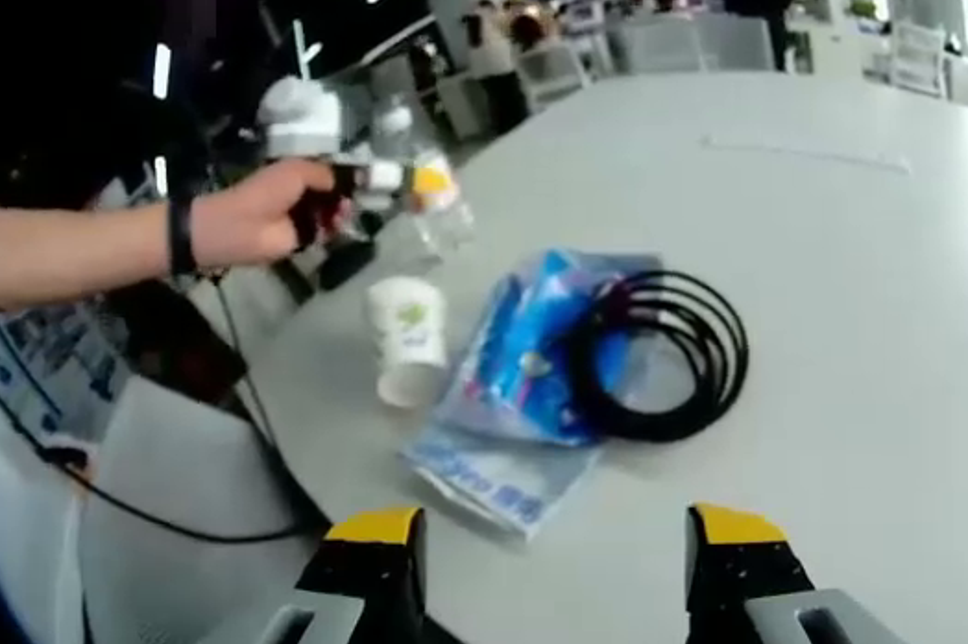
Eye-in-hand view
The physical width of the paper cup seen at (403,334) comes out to 5 centimeters.
